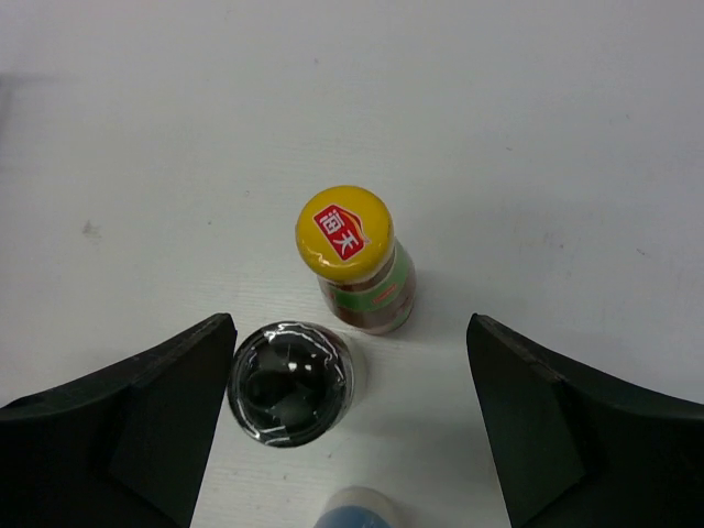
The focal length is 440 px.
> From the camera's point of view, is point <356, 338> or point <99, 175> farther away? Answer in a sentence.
Point <99, 175> is further away.
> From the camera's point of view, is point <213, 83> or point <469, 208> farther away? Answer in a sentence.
Point <213, 83> is further away.
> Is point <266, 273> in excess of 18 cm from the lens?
yes
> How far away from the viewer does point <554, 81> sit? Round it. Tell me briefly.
About 34 cm.
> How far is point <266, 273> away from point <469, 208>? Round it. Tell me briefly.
Somewhere around 16 cm.
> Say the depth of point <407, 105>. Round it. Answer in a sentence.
The camera is 35 cm from point <407, 105>.
